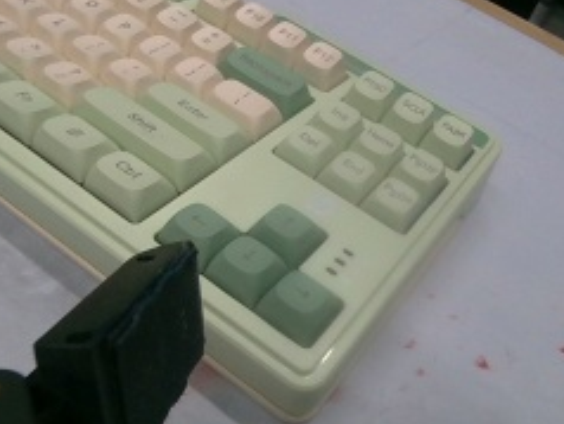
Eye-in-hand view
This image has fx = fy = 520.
**Picture-wise, does getting the keyboard at (x=152, y=110) to the Ctrl key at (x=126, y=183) require moving it down or up?**
Down

**Which way, right or left, should the Ctrl key be shifted to be centred horizontally in the image?**
Right

**Horizontal centring check: should the keyboard at (x=152, y=110) move left or right, with the camera held still?**
Right

**Is the Ctrl key too wide to fit between gripper fingers that open to 50 mm? Reply YES or NO.**
NO

